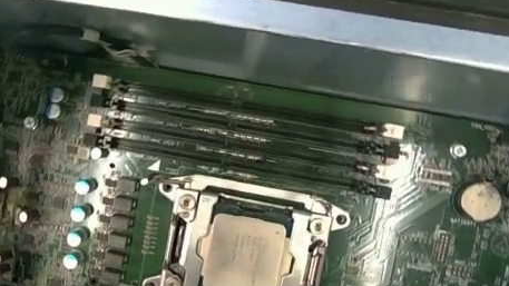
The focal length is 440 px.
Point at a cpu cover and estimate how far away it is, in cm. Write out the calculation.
Location: (197, 264)
Endpoints: (168, 238), (323, 267)
Size in the image = √((323 - 168)² + (267 - 238)²) = 158 px
Physical size ≈ 8.3 cm
Depth = focal length · physical size / size in the image = 440 · 8.3 / 158 = 23.1 cm
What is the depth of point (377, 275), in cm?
23.4
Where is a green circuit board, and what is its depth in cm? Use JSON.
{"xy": [395, 259], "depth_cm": 23.3}
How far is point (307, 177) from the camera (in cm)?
23.3
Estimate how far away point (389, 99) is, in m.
0.211
